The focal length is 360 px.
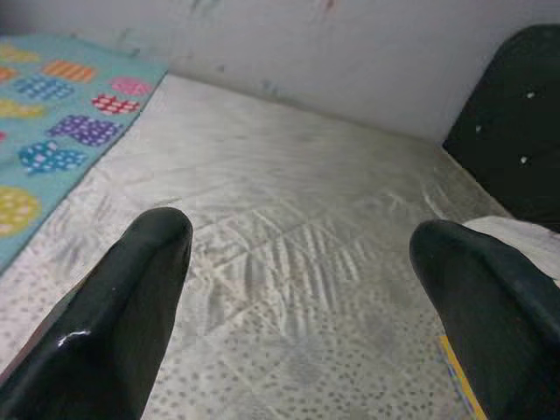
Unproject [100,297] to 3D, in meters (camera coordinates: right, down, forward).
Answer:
(-0.032, 0.016, 0.062)

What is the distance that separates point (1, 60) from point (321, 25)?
1.043 m

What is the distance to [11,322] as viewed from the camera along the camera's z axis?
0.459 meters

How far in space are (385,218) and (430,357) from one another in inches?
16.62

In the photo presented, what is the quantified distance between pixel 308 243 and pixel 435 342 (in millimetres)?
306

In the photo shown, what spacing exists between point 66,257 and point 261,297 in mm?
320

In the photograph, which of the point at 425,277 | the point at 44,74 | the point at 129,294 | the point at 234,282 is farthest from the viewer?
the point at 44,74

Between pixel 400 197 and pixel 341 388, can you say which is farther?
pixel 400 197

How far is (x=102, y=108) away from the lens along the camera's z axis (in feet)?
3.230

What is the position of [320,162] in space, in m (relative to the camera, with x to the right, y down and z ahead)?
(0.114, -0.146, 1.131)

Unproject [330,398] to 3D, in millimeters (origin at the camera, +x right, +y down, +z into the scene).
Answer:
(64, 267, 499)

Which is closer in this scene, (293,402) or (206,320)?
(293,402)

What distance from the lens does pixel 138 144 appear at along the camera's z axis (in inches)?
35.19

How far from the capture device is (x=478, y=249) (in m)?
0.079

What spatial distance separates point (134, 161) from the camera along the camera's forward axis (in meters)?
0.832

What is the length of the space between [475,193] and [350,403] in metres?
1.066

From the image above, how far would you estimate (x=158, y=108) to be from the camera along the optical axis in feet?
3.593

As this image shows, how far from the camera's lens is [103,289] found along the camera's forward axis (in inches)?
2.49

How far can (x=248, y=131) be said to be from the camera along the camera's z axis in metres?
1.158

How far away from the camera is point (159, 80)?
4.159 feet

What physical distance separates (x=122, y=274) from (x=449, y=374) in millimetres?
666

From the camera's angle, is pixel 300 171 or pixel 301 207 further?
pixel 300 171

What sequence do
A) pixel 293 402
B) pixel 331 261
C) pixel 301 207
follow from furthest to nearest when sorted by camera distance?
pixel 301 207 → pixel 331 261 → pixel 293 402
